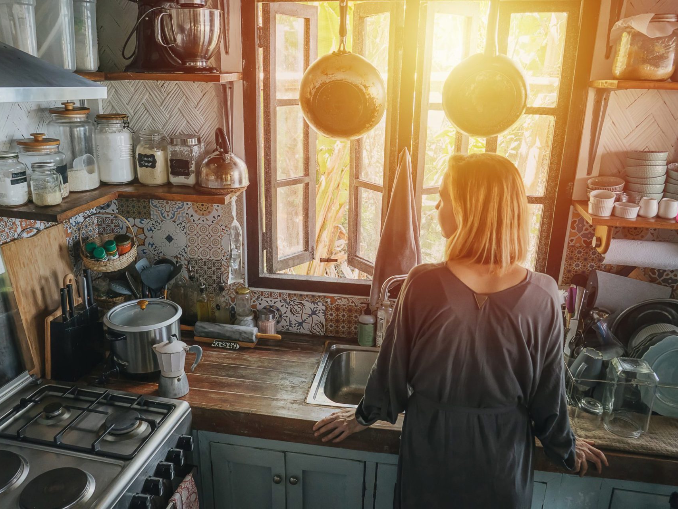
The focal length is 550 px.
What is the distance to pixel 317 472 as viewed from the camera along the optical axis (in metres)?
1.81

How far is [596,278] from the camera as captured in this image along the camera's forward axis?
6.75ft

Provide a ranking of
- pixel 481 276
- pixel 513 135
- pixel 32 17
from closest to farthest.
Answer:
pixel 481 276 → pixel 32 17 → pixel 513 135

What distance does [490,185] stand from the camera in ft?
4.28

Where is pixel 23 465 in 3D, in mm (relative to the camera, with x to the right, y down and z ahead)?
(-855, 571, 1460)

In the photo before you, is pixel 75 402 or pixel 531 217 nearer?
pixel 75 402

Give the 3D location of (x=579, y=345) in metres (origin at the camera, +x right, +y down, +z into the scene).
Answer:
(0.84, 0.32, 1.94)

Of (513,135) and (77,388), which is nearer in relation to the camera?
(77,388)

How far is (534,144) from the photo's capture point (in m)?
2.23

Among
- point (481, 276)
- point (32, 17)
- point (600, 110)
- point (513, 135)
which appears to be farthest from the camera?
point (513, 135)

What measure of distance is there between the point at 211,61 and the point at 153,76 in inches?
12.4

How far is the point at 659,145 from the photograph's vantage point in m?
1.95

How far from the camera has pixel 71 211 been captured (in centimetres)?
169

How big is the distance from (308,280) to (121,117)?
0.95 metres

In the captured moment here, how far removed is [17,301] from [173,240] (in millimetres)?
644

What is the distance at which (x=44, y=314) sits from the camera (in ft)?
6.29

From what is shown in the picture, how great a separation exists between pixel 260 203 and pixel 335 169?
1.43 meters

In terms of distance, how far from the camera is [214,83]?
2081 millimetres

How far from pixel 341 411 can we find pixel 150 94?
140 cm

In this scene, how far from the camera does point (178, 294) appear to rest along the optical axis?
7.57 feet

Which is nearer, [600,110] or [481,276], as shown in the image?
[481,276]

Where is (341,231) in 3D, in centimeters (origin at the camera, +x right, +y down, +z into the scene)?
(2, -16, 377)

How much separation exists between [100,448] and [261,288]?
93 cm
